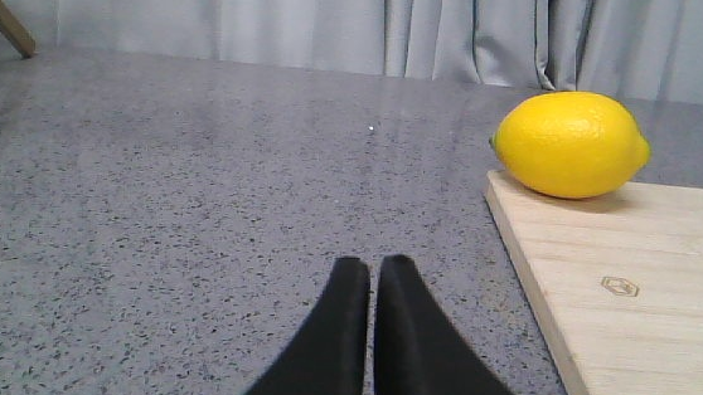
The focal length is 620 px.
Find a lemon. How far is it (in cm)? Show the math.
Pixel: (571, 145)
Endpoints: (527, 99), (615, 187)
Size in the image = √((615 − 527)² + (187 − 99)²) = 124 px
Actual size ≈ 7.4 cm
Depth = focal length × actual size ÷ size in the image = 620 × 7.4 ÷ 124 = 37.0 cm
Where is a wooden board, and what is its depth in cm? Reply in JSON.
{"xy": [649, 279], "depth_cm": 30.9}
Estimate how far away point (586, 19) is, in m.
0.722
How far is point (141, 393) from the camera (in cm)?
23.1
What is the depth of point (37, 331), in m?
0.257
